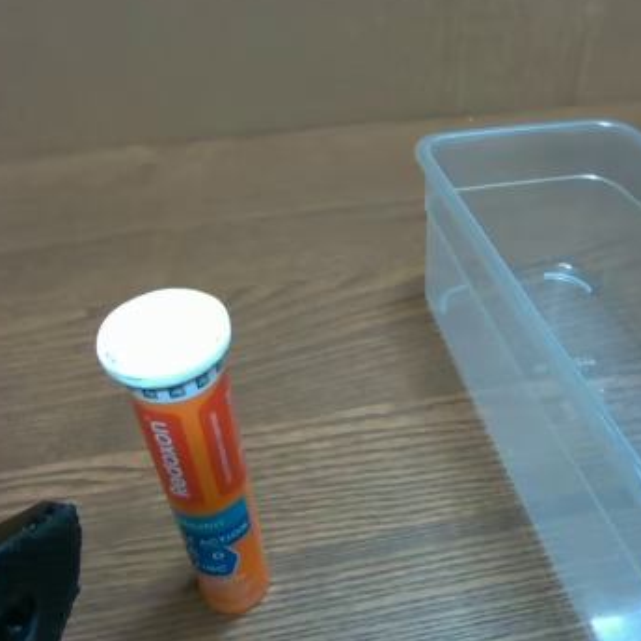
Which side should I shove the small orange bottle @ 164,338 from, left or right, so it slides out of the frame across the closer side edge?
Right.
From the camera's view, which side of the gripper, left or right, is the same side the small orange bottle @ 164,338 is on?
Left.
